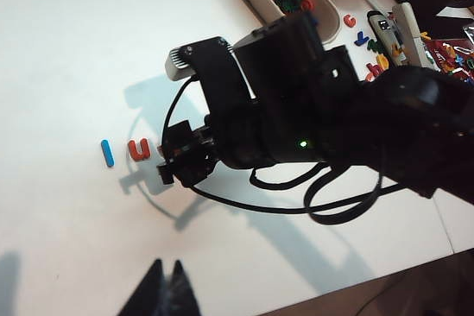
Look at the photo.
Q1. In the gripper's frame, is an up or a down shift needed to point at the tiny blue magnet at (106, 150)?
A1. down

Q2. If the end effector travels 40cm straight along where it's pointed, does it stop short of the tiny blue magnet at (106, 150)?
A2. no

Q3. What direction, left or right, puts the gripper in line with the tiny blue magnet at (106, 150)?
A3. left

